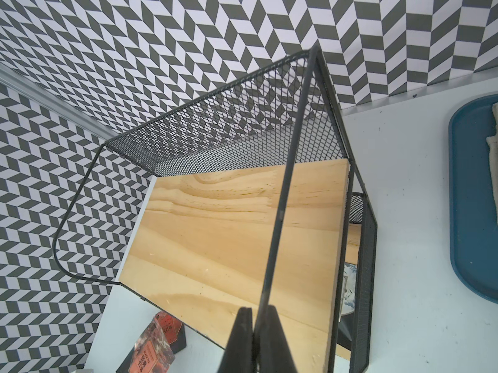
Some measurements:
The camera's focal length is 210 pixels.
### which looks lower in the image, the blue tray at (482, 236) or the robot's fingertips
The robot's fingertips.

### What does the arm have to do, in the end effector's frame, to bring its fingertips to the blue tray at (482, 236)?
26.1 centimeters right; 5.3 centimeters down; 12.4 centimeters forward.

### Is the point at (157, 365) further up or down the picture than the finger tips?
Down.

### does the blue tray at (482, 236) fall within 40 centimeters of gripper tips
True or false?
True.

